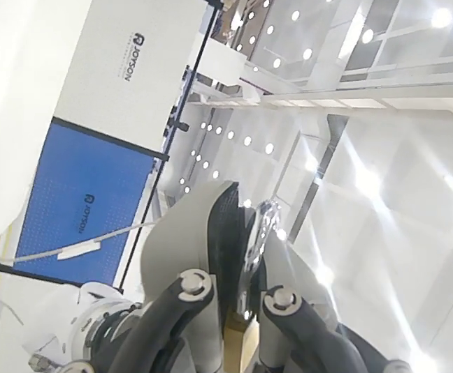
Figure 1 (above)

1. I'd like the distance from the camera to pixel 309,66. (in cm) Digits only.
799
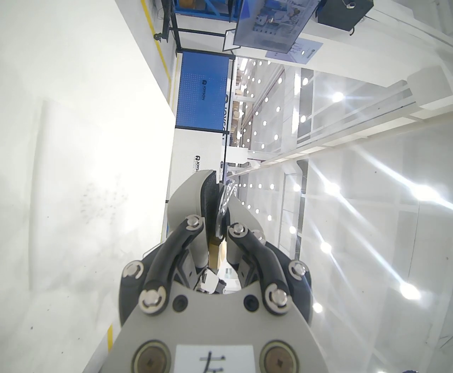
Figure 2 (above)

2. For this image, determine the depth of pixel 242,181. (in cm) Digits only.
988
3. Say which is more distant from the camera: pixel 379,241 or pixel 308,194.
pixel 308,194
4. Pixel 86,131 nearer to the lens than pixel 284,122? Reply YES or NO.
YES
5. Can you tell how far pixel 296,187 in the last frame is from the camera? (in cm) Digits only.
675
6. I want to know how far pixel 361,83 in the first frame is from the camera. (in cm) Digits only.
637
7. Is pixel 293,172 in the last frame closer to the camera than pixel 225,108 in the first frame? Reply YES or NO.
YES
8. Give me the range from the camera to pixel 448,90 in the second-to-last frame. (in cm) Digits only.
477
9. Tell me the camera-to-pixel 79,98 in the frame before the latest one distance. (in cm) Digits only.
313
